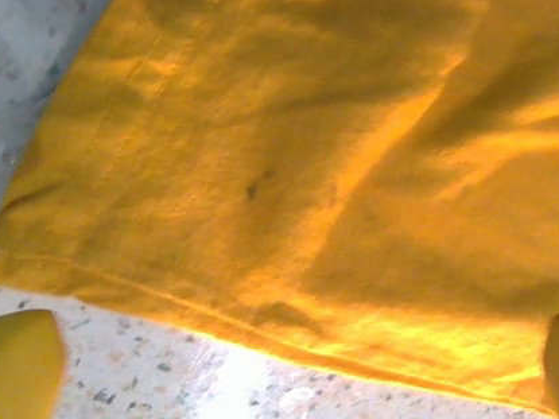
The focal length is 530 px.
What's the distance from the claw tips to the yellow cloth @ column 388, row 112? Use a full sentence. The distance separating the yellow cloth from the fingertips is 7.2 cm.
